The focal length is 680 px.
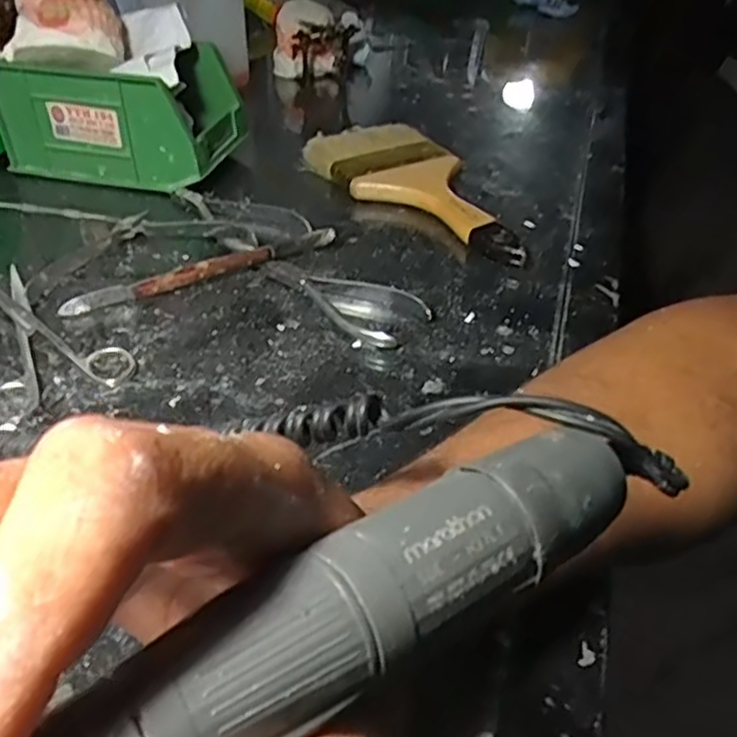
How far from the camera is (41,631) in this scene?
0.081m

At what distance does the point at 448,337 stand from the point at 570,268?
4.78 inches

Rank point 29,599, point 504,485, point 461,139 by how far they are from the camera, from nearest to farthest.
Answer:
point 29,599 < point 504,485 < point 461,139

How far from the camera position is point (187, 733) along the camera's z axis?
3.77 inches

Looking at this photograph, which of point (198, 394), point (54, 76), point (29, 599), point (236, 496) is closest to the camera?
point (29, 599)

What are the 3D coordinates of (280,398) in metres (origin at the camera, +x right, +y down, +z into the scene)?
(-0.045, 0.015, 0.348)

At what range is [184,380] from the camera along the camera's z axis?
355 mm

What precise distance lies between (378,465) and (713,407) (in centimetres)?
13.9

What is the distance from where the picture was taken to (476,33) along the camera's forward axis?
4.256ft

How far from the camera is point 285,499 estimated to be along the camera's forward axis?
0.391ft

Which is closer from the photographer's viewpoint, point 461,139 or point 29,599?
point 29,599

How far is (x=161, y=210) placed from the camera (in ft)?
1.703

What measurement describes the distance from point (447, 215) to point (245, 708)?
433 millimetres

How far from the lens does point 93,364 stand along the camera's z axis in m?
0.360

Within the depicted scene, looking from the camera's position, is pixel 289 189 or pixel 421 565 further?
pixel 289 189

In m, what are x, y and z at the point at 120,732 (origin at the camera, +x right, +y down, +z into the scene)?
(-0.034, 0.050, 0.093)

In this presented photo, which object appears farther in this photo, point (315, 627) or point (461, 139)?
point (461, 139)

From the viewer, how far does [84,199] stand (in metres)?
0.541

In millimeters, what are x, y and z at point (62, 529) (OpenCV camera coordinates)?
(-38, 20, 84)

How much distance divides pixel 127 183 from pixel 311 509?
1.561ft

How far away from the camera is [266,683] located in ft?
0.335

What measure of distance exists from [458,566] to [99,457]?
66mm

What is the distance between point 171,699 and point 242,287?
348 mm
